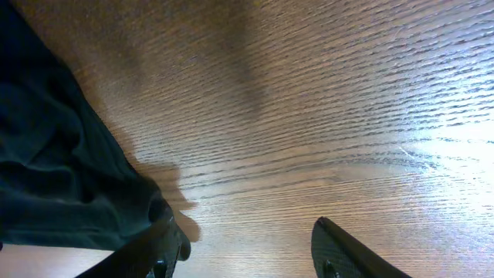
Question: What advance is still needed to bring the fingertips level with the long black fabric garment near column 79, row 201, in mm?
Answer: 67mm.

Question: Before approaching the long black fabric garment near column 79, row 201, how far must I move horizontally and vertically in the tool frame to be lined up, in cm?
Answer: Left: 11.6cm, down: 4.2cm.

